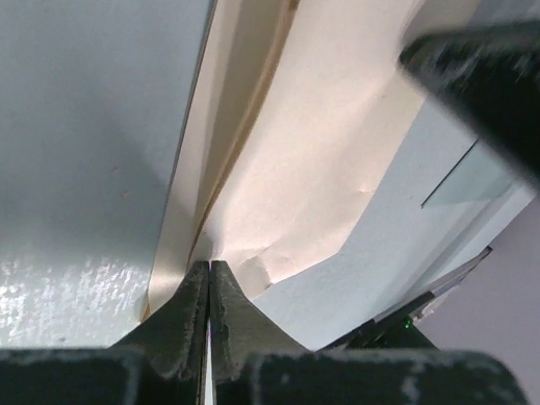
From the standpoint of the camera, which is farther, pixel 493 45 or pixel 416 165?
pixel 416 165

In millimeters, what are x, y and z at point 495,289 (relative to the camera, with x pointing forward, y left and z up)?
(788, -370, -146)

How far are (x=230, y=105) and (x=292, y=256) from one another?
4.02 inches

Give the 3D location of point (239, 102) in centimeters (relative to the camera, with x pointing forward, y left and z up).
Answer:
(10.9, 0.8, 2.4)

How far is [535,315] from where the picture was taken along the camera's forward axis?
753mm

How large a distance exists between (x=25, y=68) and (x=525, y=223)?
805 mm

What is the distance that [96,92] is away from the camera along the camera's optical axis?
8.0 centimetres

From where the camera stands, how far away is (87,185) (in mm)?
94

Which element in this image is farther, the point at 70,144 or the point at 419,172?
the point at 419,172

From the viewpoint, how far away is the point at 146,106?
9.0cm

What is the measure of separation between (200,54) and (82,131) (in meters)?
0.028

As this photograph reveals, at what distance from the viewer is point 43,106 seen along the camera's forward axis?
74 mm

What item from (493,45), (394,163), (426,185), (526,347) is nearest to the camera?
(493,45)

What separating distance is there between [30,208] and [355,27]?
0.299 ft

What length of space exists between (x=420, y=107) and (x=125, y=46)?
0.137 metres

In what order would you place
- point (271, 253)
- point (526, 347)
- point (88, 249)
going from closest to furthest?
1. point (88, 249)
2. point (271, 253)
3. point (526, 347)

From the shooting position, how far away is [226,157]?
0.120 metres

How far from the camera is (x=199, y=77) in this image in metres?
0.095

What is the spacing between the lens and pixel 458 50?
0.452ft

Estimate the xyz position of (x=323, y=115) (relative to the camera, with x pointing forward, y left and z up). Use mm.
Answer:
(138, -15, 26)

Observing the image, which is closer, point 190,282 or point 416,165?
point 190,282

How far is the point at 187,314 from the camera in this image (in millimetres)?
95

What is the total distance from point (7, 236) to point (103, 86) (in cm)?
3.8
